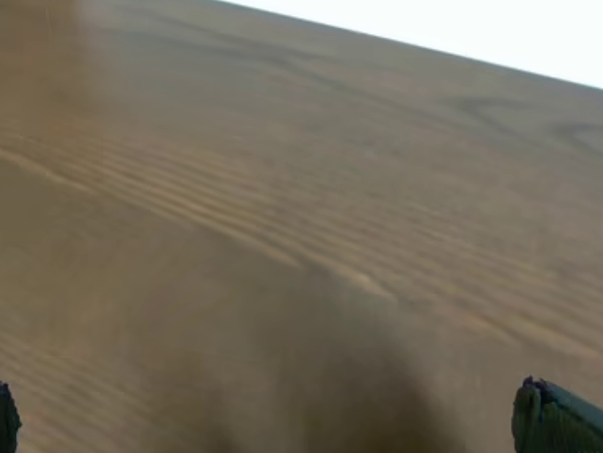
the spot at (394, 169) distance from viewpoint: 42.6 centimeters.
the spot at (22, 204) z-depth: 35.8 centimeters.
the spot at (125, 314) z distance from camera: 30.4 centimeters.
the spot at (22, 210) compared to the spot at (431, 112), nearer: The spot at (22, 210).
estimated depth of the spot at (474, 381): 29.9 centimeters.
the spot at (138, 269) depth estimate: 32.8 centimeters.
